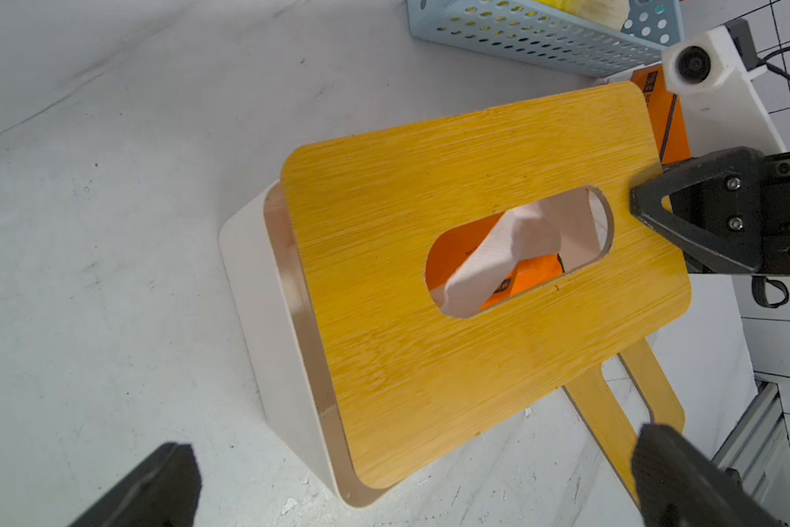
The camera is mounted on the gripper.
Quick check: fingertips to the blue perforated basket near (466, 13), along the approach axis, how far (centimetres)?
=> 27.0 cm
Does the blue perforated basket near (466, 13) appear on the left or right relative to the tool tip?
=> Right
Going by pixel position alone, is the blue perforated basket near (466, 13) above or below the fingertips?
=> Above
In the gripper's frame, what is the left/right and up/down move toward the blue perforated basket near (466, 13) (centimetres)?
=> Right by 5.4 cm / up by 6.4 cm
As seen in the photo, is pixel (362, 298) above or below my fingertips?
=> Above
